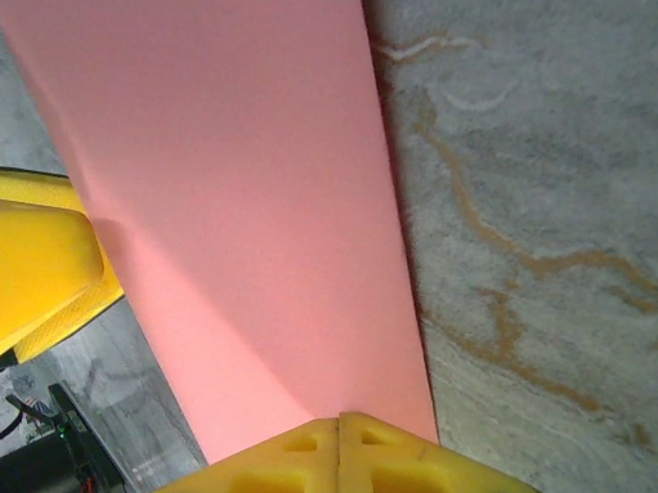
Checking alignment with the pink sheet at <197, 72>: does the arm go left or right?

left

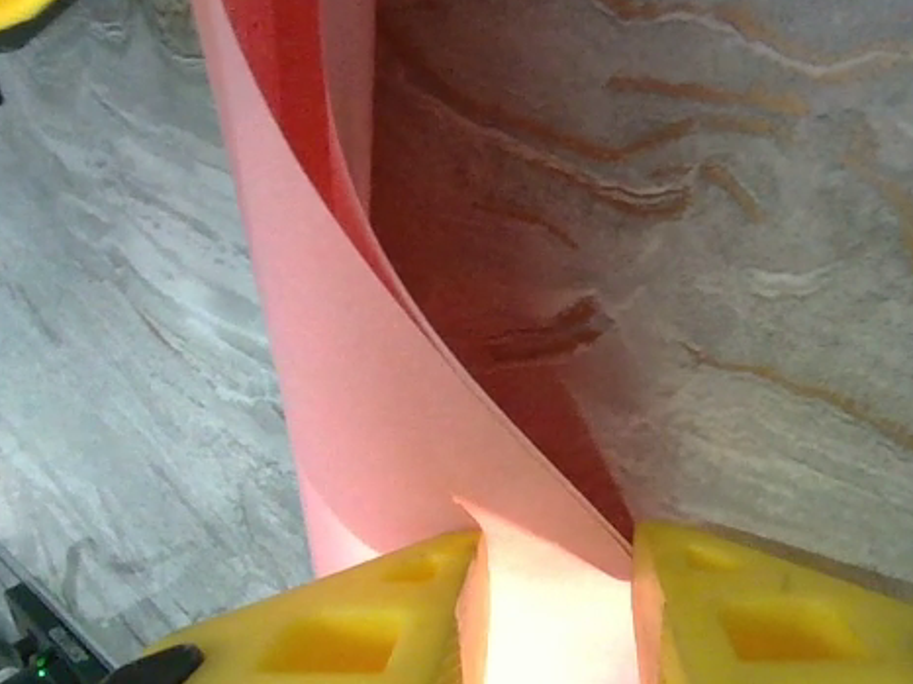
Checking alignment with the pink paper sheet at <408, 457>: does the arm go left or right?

left

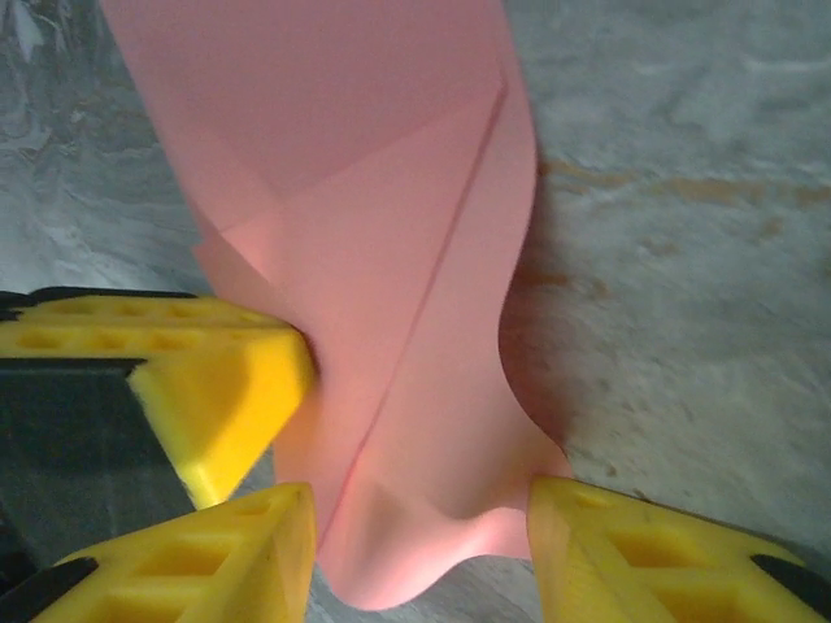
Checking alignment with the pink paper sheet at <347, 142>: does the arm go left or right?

left

